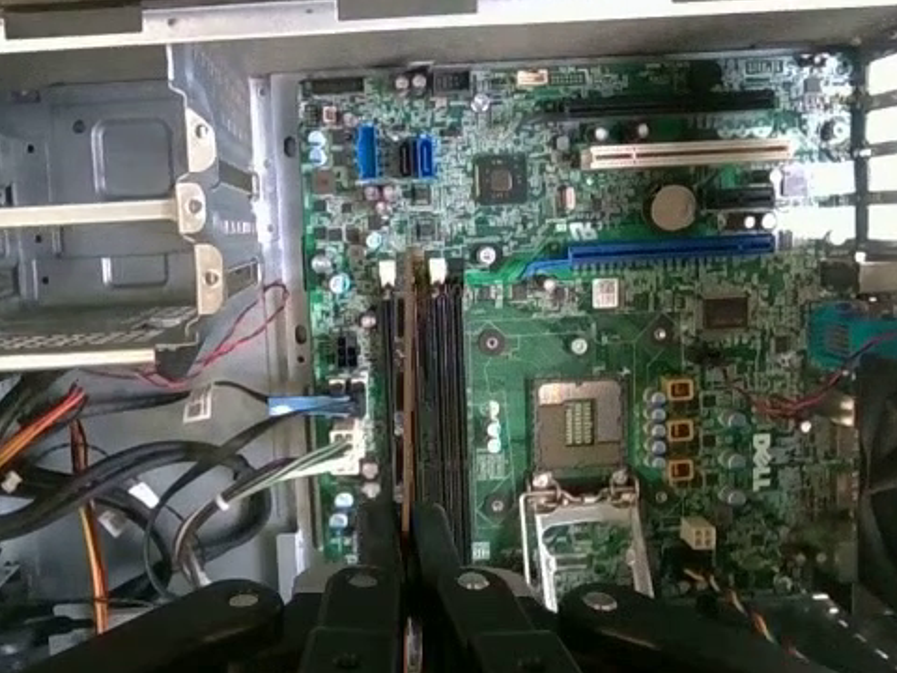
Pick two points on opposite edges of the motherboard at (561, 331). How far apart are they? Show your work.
Physical size: about 23.7 cm
Edges: (314, 344), (873, 315)
Size in the image = sqrt((873 - 314)^2 + (344 - 315)^2) = 560 px
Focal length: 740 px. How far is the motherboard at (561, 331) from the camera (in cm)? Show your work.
Distance = focal length * physical size / size in the image = 740 * 23.7 / 560 = 31.3 cm
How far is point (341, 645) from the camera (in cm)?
9.0
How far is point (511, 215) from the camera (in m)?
0.324
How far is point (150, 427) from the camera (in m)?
0.345
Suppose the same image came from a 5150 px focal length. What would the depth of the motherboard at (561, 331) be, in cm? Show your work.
Distance = focal length * physical size / size in the image = 5150 * 23.7 / 560 = 218.0 cm
